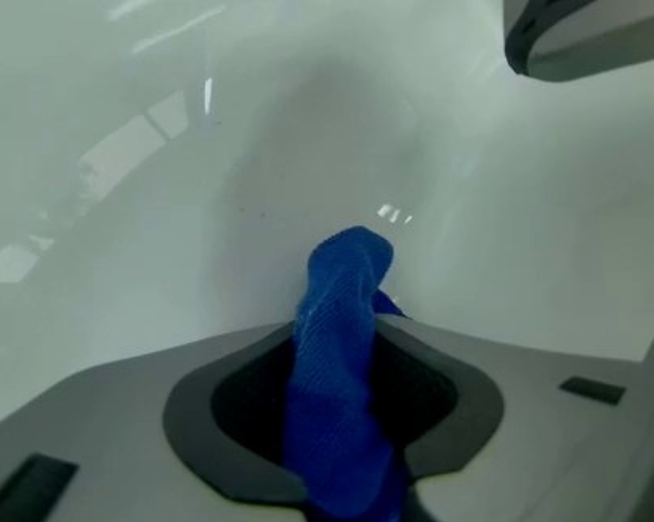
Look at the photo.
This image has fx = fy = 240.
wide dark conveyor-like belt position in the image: no wide dark conveyor-like belt visible
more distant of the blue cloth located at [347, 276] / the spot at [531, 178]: the spot at [531, 178]
